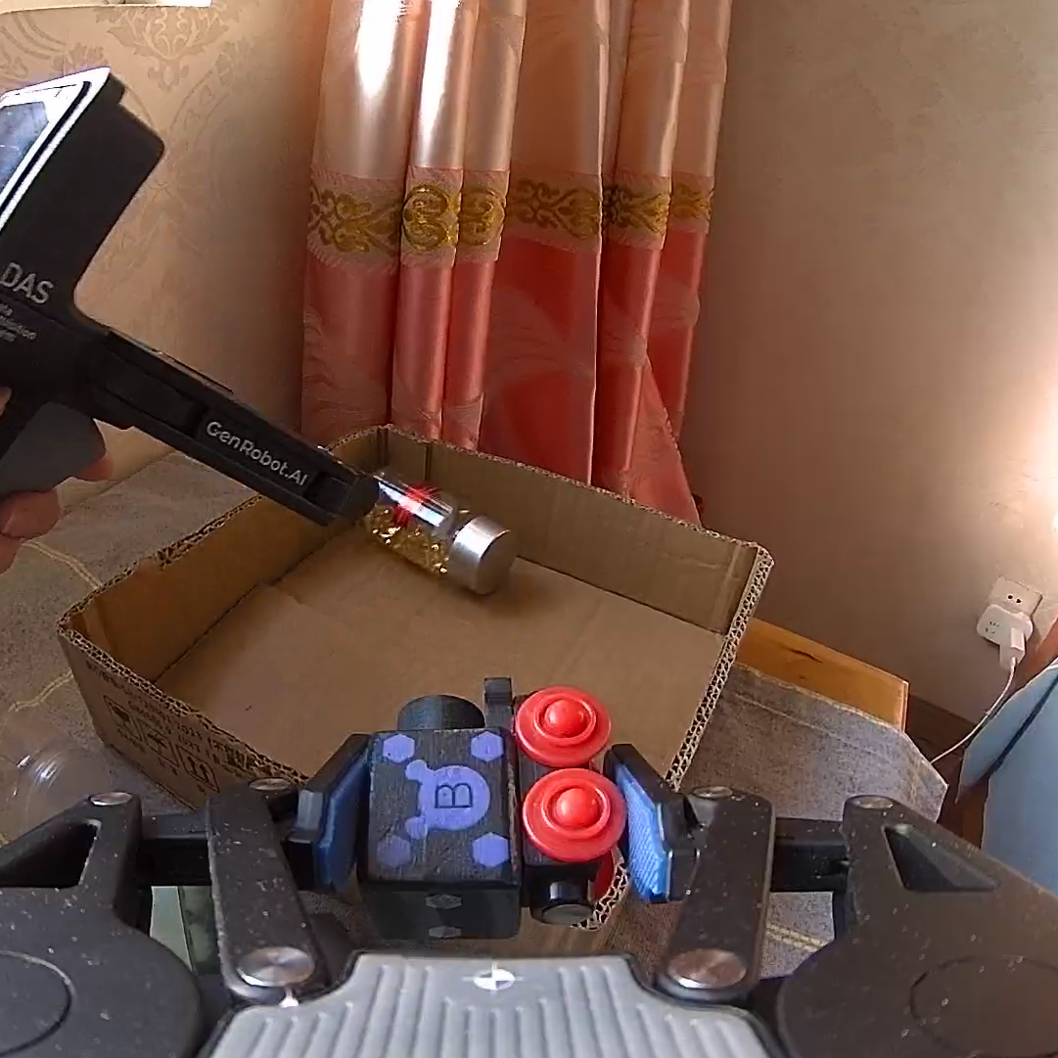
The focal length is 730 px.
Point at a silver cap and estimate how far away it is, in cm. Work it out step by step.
Location: (482, 554)
Edges: (465, 587), (497, 523)
Apparent span = √((497 - 465)² + (587 - 523)²) = 72 px
Actual span ≈ 4.1 cm
Distance from the camera = focal length × actual span / apparent span = 730 × 4.1 / 72 = 41.6 cm
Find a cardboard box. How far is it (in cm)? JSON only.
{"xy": [270, 638], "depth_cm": 37.5}
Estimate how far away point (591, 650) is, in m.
0.397
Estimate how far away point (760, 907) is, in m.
0.066
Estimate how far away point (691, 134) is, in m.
0.724
